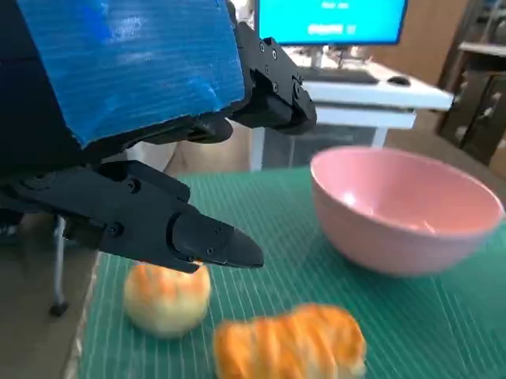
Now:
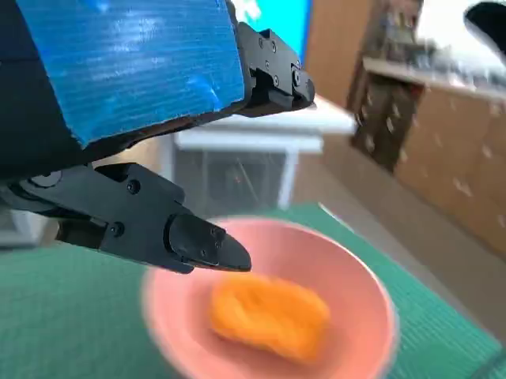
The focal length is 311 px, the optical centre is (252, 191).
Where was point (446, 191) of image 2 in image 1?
out of view
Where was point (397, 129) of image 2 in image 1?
[495, 115]
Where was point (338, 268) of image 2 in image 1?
[449, 186]
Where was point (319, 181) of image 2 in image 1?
hidden
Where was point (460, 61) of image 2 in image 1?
out of view
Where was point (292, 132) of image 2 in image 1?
[383, 107]
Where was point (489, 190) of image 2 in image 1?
out of view
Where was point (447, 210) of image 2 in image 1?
out of view
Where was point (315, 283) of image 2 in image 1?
[427, 200]
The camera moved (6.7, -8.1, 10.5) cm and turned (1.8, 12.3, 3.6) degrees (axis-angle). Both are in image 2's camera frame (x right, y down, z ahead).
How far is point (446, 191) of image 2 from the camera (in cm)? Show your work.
In image 1: out of view, so can't triangulate
Estimated depth ~ 235.4 cm
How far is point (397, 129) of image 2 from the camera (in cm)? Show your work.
In image 1: (495, 115)
Lens distortion: small
With the camera's turn undone = (495, 115) rotated by (-1.8, -12.3, -3.6) degrees = (396, 123)
Shift in y = 123 - 129 = -6 px, too small to triangulate
Estimated depth ~ 286.6 cm
